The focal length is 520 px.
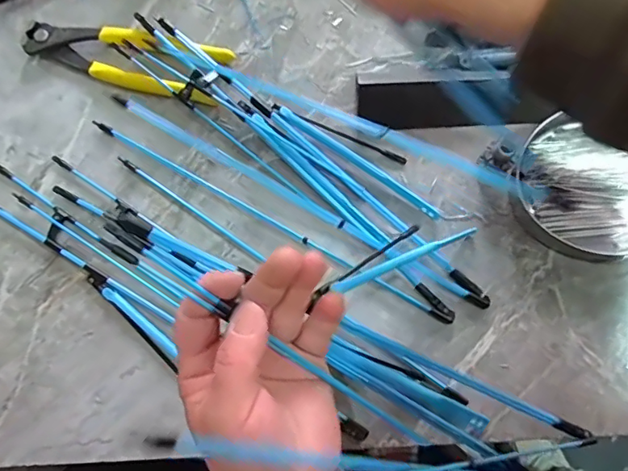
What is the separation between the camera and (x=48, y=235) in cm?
38.4

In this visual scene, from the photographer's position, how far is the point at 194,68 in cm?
39.6

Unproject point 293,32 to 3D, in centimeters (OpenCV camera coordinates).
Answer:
(-1.7, -16.7, 43.0)

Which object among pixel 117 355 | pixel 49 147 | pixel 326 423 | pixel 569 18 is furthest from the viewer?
pixel 49 147

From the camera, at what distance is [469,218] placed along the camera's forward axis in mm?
391

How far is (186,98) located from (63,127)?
102mm

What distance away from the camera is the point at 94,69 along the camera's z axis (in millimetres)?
414

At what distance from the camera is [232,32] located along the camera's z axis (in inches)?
16.95

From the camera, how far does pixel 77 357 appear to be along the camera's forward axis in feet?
1.207

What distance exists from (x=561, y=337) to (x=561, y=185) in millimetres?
111

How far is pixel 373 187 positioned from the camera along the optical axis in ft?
1.285

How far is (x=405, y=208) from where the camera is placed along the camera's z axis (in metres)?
0.390

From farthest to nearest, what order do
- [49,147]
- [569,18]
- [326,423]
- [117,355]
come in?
1. [49,147]
2. [117,355]
3. [326,423]
4. [569,18]

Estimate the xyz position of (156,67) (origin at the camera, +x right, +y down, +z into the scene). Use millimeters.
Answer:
(-121, -129, 399)

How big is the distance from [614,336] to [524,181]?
5.02 inches

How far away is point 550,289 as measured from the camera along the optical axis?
0.377 m

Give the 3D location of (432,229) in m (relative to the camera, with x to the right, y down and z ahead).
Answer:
(0.088, -0.004, 0.386)

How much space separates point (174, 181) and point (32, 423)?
19.6 cm

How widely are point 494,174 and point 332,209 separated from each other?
4.96 inches

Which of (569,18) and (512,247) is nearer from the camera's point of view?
(569,18)

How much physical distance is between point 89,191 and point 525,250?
0.331m

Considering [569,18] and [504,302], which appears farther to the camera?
[504,302]
